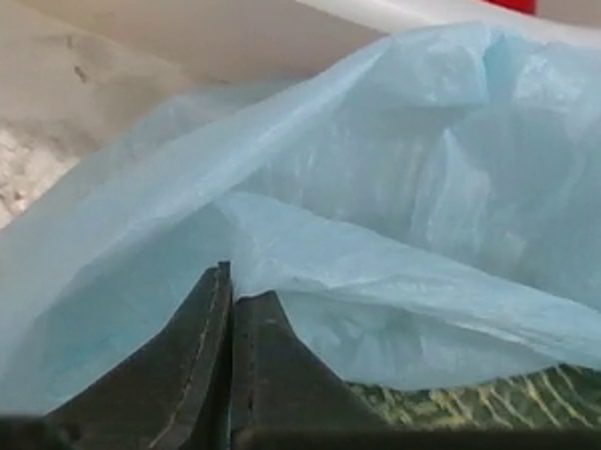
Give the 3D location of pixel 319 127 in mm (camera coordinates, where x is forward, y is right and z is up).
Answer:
(145, 3, 18)

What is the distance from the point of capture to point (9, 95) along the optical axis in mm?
263

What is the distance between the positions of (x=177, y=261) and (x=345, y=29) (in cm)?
6.0

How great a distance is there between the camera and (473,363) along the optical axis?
0.505 ft

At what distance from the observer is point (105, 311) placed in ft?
0.494

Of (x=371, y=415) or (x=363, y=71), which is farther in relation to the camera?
(x=363, y=71)

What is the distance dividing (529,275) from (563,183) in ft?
0.065

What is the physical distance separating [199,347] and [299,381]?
0.018 meters

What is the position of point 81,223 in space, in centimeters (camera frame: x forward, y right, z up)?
(14.9, -4.2, 0.0)

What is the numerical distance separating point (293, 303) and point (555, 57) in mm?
65

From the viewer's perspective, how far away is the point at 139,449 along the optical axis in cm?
7.1

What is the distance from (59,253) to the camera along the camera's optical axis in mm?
148

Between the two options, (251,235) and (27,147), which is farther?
(27,147)

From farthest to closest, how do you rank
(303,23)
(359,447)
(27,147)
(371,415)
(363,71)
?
1. (27,147)
2. (303,23)
3. (363,71)
4. (371,415)
5. (359,447)

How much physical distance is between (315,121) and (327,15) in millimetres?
28

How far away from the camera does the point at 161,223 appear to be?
138 mm

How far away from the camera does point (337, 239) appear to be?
142mm

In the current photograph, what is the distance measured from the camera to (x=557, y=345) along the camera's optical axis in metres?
0.142

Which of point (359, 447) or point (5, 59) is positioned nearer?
point (359, 447)

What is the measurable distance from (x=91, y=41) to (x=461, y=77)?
173mm

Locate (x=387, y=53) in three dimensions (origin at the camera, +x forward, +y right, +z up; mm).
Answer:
(139, 15, 31)

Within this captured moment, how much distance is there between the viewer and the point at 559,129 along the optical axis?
14.1 centimetres

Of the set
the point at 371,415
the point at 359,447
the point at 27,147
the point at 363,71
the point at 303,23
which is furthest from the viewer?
the point at 27,147
